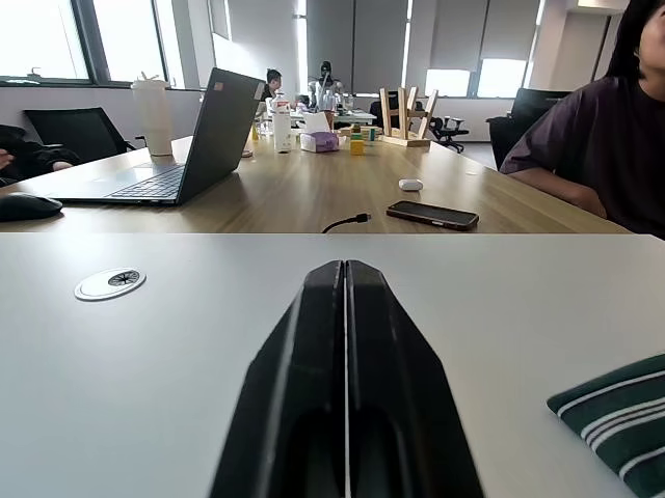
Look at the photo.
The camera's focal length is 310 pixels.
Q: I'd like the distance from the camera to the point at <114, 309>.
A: 28.1 centimetres
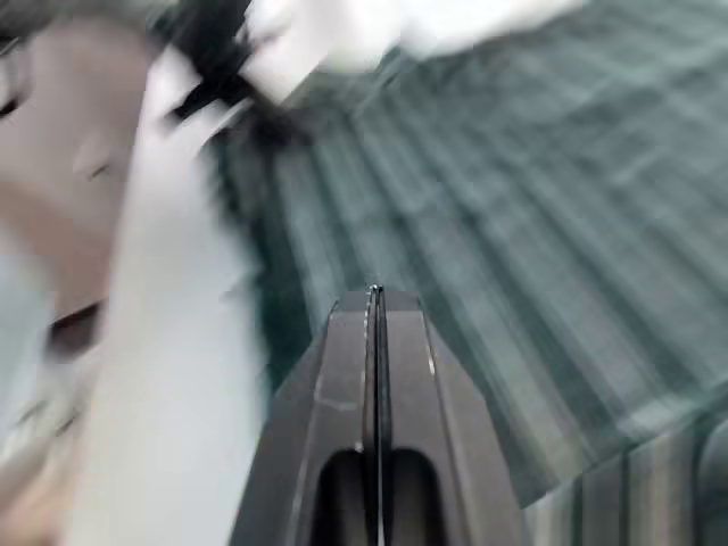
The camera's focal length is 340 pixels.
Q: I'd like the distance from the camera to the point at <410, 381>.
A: 6.1 centimetres
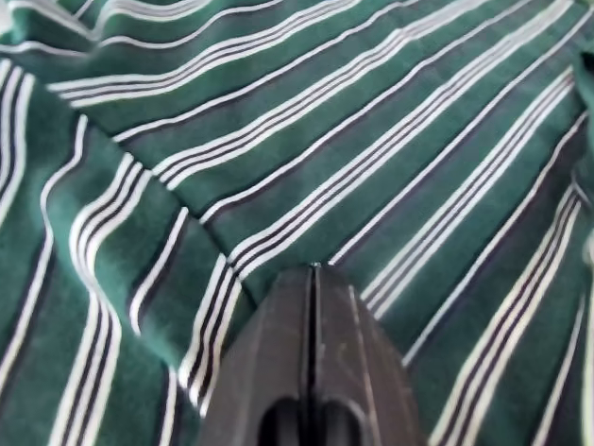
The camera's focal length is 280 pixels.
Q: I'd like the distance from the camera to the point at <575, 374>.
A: 8.5 centimetres
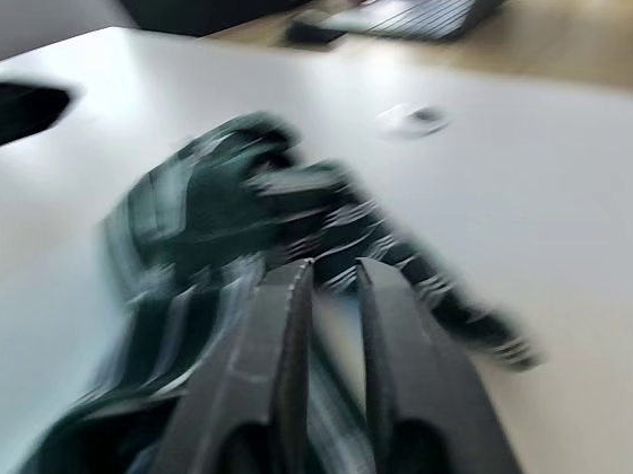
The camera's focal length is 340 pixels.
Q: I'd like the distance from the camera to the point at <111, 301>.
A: 19.0 centimetres
